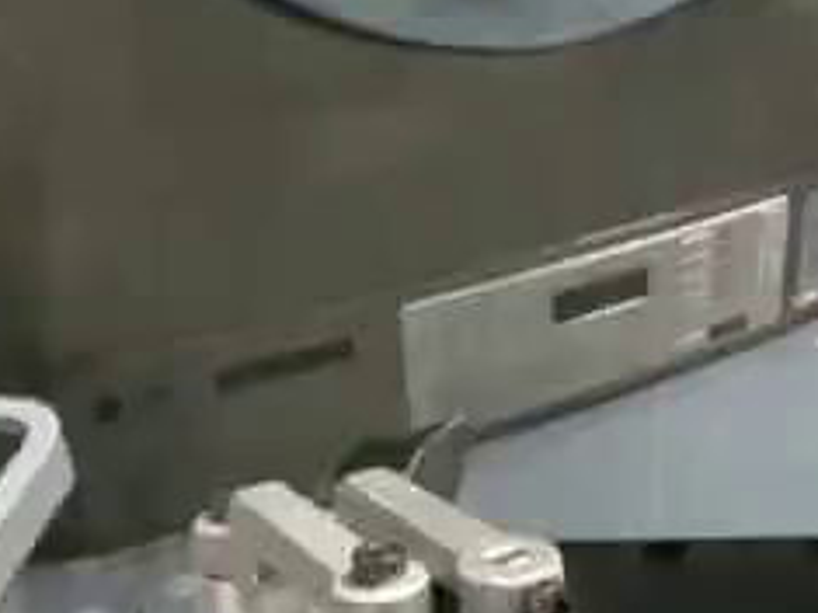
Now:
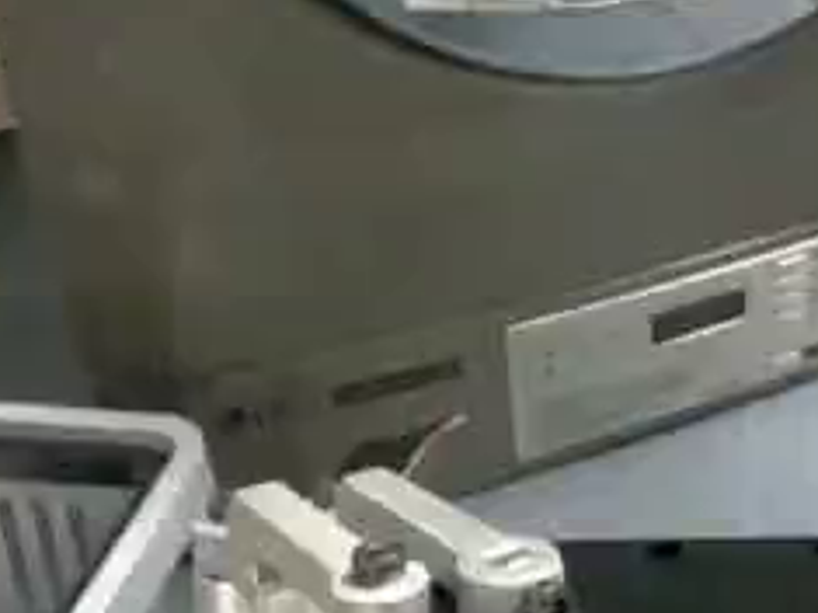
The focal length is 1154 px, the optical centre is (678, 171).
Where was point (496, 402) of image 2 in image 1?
[390, 384]
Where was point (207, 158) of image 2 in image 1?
[79, 132]
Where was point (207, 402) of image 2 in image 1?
[79, 387]
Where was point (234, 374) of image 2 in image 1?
[110, 358]
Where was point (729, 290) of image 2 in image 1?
[633, 269]
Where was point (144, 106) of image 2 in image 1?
[9, 76]
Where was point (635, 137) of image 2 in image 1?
[536, 113]
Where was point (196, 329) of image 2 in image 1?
[71, 312]
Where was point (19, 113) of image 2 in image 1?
out of view
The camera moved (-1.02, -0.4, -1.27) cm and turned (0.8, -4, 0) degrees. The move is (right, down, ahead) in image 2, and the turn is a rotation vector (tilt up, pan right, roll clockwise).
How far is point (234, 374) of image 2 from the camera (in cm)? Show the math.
Match in image 1: (110, 358)
Lens distortion: small
With the camera's turn undone = (110, 358) rotated by (-0.8, 4, 0) degrees = (206, 369)
Parallax in x = 206 - 234 = -28 px
Pixels from centre = 206 - 678 = -472 px
Depth = (focal length × move right - pixels from centre × move ahead) / parallax = (1154 × (-1.02) - (-472) × (-1.27)) / (-28) = (-1177.08 - 599.44) / (-28) = -1776.52 / (-28) = 63.4 cm
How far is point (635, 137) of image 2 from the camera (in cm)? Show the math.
Match in image 1: (536, 113)
Lens distortion: small
With the camera's turn undone = (536, 113) rotated by (-0.8, 4, 0) degrees = (617, 129)
Parallax in x = 617 - 635 = -18 px
Pixels from centre = 617 - 678 = -61 px
Depth = (focal length × move right - pixels from centre × move ahead) / parallax = (1154 × (-1.02) - (-61) × (-1.27)) / (-18) = (-1177.08 - 77.47) / (-18) = -1254.55 / (-18) = 69.7 cm
